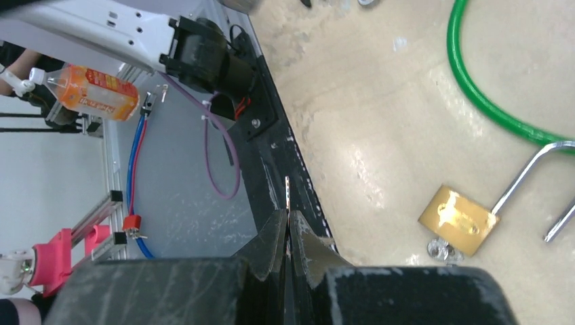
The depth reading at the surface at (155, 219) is 24.1 inches.
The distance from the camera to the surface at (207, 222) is 20.1 inches.
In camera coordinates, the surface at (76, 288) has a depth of 1.2 inches.
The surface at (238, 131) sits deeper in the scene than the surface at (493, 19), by 7.9 inches.
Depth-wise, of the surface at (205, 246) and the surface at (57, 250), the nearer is the surface at (205, 246).
